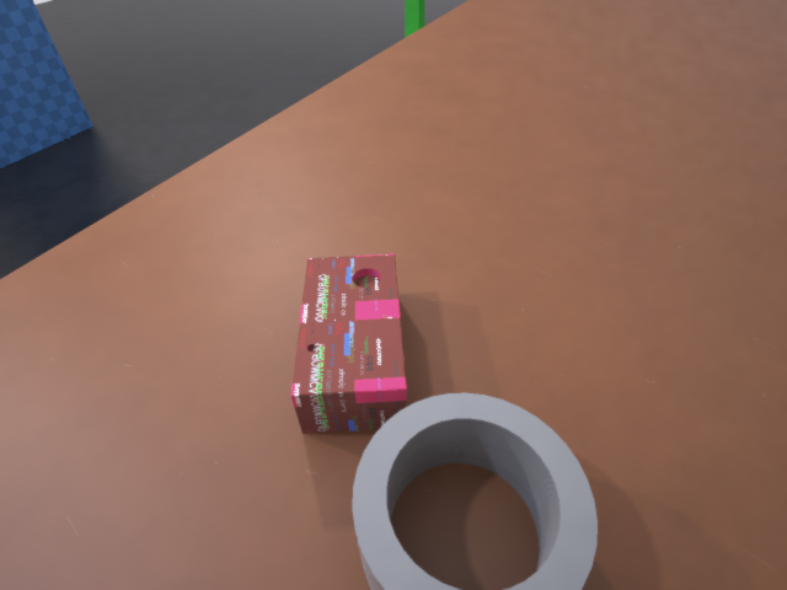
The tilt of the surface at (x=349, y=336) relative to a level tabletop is 0 deg.
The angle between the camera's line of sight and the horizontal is 44 deg.
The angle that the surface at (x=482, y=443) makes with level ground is 90 deg.
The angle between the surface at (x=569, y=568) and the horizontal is 0 deg.
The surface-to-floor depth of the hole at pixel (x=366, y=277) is 0.006 m.
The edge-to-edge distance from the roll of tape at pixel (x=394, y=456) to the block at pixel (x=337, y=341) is 0.014 m.
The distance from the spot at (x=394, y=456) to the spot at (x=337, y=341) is 0.085 m.
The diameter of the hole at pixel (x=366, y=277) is 0.020 m.
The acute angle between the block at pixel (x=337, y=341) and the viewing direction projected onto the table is 2 deg.
